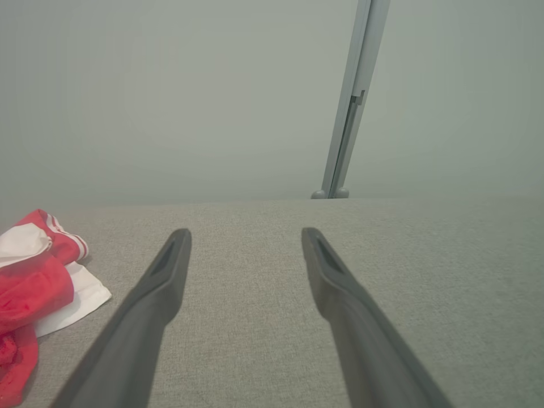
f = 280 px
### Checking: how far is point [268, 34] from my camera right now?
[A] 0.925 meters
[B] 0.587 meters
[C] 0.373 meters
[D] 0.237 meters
B

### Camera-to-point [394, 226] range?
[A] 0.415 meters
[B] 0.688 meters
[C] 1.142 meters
A

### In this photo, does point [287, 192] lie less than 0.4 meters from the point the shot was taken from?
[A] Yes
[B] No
B

